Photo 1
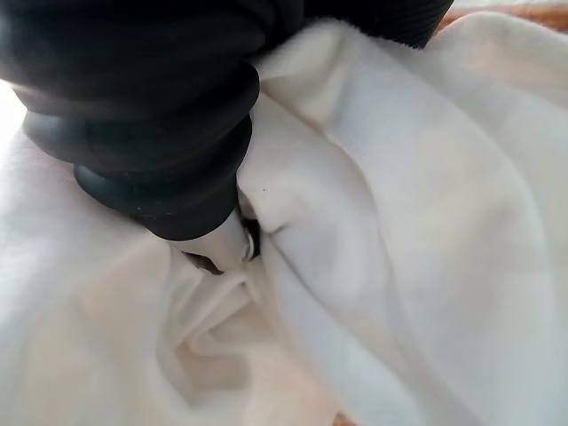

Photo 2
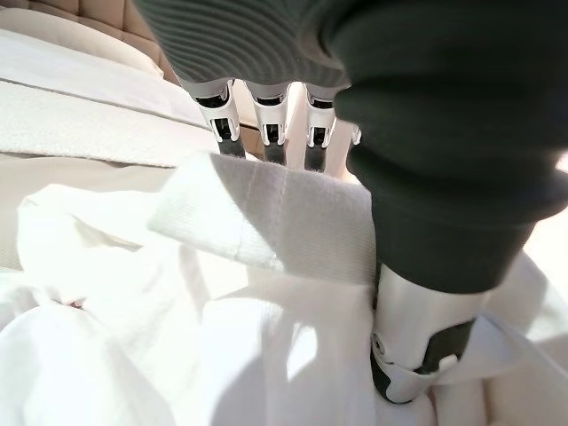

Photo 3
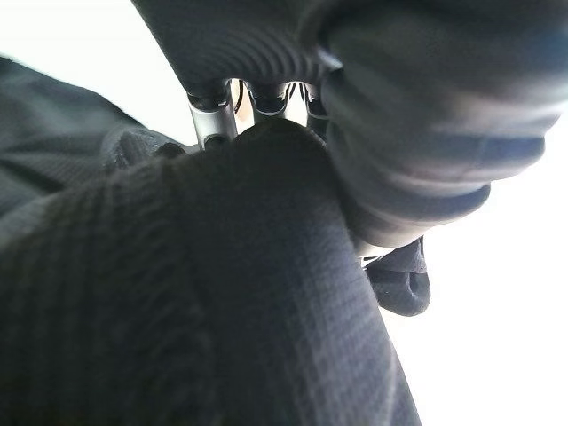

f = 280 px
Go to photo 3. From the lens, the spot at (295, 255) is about 7.0 centimetres away.
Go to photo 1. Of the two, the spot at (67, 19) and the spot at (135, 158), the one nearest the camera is the spot at (67, 19).
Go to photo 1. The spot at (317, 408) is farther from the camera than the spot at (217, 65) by 5.4 centimetres.
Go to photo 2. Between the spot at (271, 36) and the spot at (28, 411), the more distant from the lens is the spot at (28, 411).
